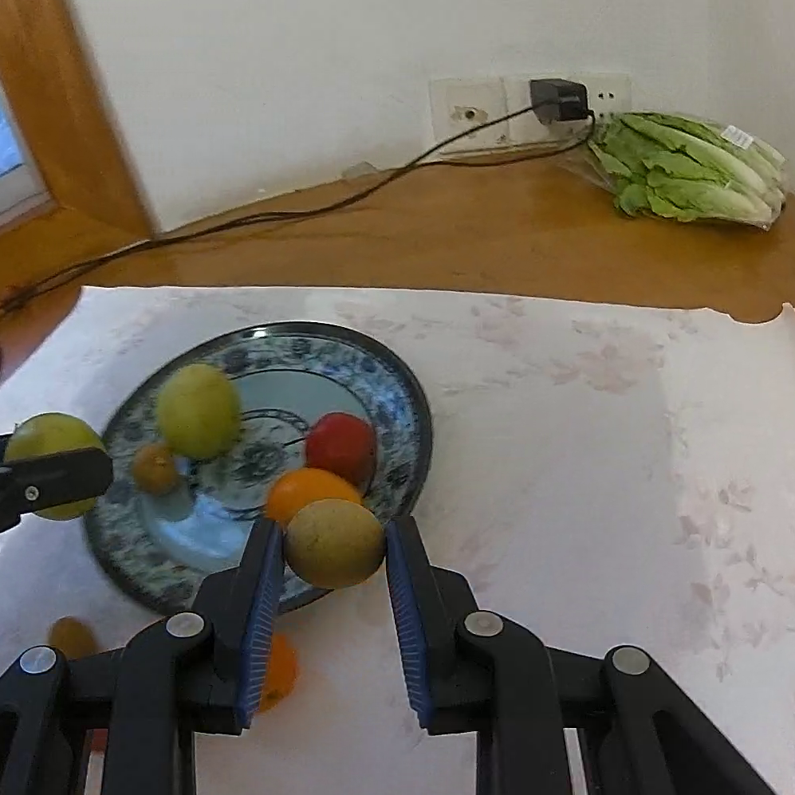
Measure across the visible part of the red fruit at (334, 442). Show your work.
Actual size ≈ 2.9 cm
Endpoints: (309, 432), (374, 460)
Size in pixels = sqrt((374 - 309)^2 + (460 - 432)^2) = 71 px
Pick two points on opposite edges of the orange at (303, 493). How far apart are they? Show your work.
Actual size ≈ 3.3 cm
Endpoints: (265, 505), (346, 481)
Size in pixels = sqrt((346 - 265)^2 + (505 - 481)^2) = 84 px
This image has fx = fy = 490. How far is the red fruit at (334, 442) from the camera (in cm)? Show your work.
Depth = focal length * actual size / size in pixels = 490 * 2.9 / 71 = 20.0 cm
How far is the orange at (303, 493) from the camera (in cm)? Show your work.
Depth = focal length * actual size / size in pixels = 490 * 3.3 / 84 = 19.2 cm
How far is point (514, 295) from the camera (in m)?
0.304
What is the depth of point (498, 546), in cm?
18.4
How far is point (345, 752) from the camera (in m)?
0.141
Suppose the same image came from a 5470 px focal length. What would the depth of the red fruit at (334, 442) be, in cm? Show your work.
Depth = focal length * actual size / size in pixels = 5470 * 2.9 / 71 = 223.4 cm
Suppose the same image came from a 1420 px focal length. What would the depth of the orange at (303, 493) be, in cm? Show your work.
Depth = focal length * actual size / size in pixels = 1420 * 3.3 / 84 = 55.8 cm
